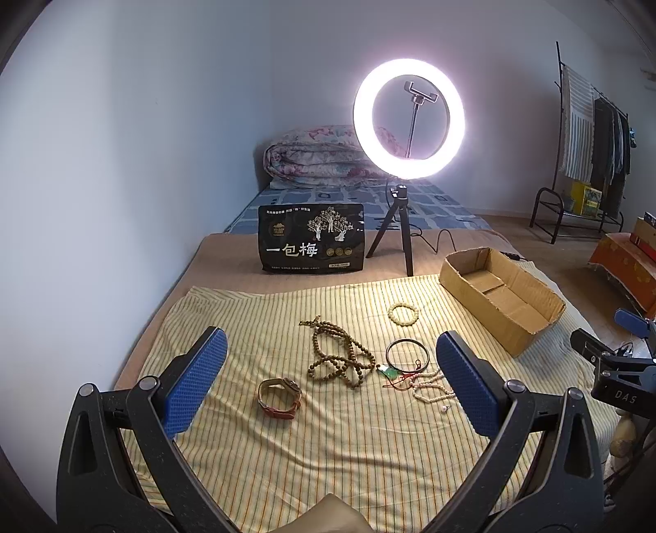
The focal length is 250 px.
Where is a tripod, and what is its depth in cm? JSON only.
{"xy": [399, 195], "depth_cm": 52.5}
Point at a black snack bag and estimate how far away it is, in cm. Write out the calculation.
Pixel: (299, 238)
Opposite edges: (258, 238), (364, 238)
Span in pixels = 364 - 258 = 106 px
True span ~ 23.4 cm
Depth = focal length * true span / span in pixels = 250 * 23.4 / 106 = 55.2 cm
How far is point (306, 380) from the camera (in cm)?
33.2
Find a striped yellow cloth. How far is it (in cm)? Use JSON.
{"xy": [386, 450], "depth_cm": 23.3}
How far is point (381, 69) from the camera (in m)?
0.35
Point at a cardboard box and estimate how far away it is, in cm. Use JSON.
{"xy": [511, 302], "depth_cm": 43.4}
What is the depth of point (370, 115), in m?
0.41
